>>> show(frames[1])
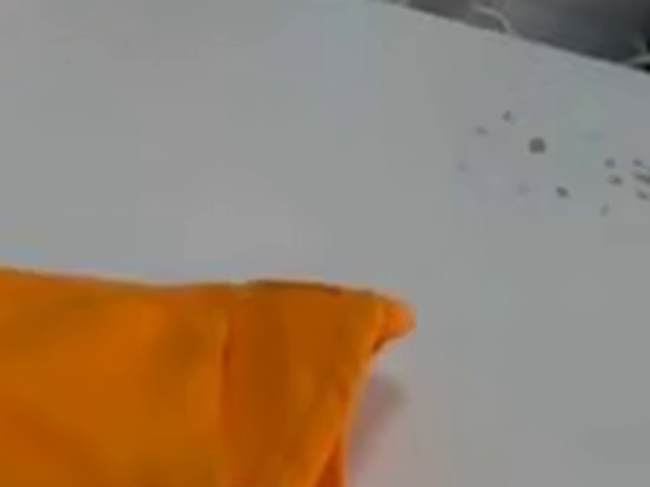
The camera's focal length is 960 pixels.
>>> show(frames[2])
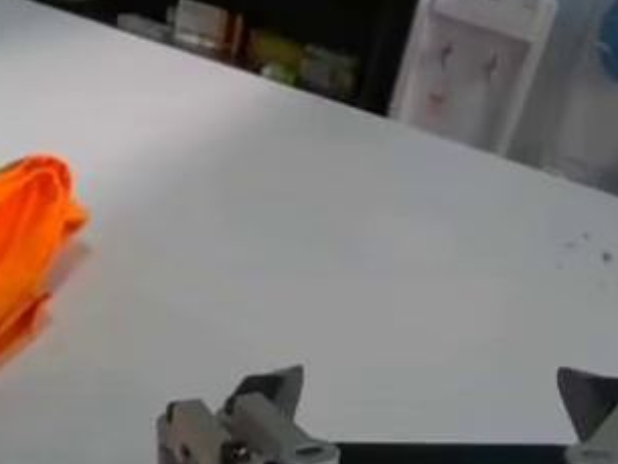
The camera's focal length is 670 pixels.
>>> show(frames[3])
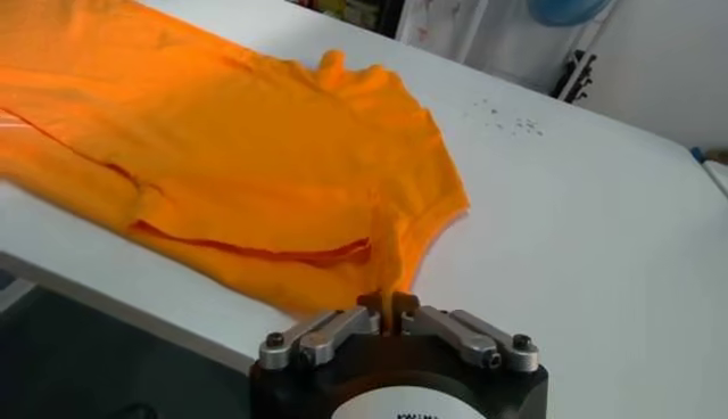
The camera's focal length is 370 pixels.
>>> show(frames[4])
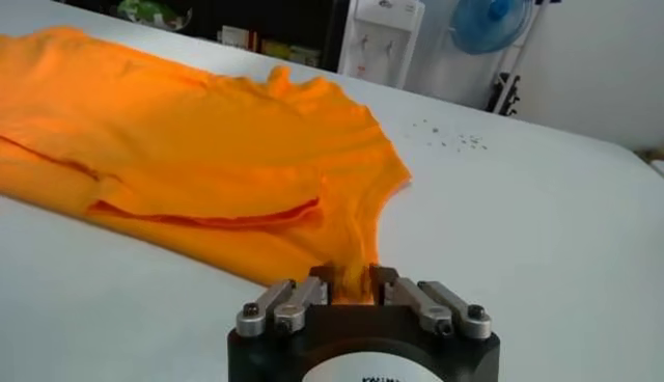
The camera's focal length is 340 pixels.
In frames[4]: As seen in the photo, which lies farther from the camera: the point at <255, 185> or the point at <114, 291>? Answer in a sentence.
Comparing how far the point at <255, 185> and the point at <114, 291> are from the camera, the farther is the point at <255, 185>.
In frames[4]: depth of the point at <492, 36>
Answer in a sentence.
The point at <492, 36> has a depth from the camera of 1.301 meters.
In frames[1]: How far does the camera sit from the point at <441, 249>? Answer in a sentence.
The depth of the point at <441, 249> is 0.416 meters.
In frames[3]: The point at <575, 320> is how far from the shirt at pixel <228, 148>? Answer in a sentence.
A straight line from the shirt at pixel <228, 148> to the point at <575, 320> would be 0.316 meters long.
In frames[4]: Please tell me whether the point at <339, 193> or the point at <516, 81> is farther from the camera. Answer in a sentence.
From the camera's viewpoint, the farther of the point at <339, 193> and the point at <516, 81> is the point at <516, 81>.
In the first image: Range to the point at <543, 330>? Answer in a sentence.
The point at <543, 330> has a depth from the camera of 0.388 meters.
